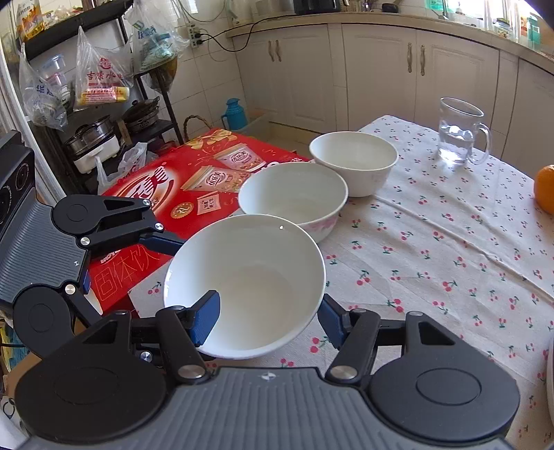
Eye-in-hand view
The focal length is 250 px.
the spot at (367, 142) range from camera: 321 mm.
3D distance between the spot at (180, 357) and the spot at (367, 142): 347 mm.
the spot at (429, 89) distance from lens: 826 mm.
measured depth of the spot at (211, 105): 1579 mm.
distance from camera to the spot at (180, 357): 63 mm.
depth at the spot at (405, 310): 200 mm.
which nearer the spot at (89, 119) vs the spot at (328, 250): The spot at (328, 250).
